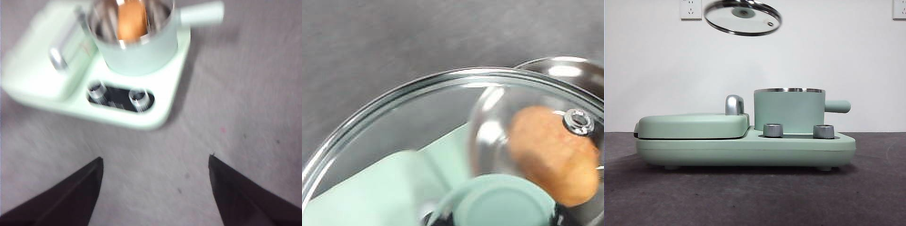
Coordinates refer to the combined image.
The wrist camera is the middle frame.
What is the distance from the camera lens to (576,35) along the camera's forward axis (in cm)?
51.6

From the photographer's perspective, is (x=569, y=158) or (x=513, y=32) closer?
(x=569, y=158)

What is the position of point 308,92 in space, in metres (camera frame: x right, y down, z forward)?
(-0.166, -0.024, 0.508)

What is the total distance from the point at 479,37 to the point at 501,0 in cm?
6.5

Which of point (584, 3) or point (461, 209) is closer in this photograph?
point (461, 209)

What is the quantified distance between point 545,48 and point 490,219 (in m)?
0.428

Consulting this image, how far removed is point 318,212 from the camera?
1.171 feet

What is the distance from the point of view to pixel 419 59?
51.6 cm

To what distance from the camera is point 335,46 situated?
0.532 m

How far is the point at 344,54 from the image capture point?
527mm

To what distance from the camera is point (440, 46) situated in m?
0.522

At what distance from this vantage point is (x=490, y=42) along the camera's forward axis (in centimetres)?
52.0

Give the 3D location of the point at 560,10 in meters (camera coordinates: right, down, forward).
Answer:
(0.141, -0.135, 0.534)

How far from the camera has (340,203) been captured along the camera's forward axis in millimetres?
358

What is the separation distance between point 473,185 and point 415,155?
255 millimetres

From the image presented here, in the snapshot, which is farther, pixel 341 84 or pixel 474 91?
pixel 341 84

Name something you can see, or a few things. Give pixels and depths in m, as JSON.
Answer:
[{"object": "lid", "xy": [369, 205], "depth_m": 0.355}]

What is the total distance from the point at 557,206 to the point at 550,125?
0.066m
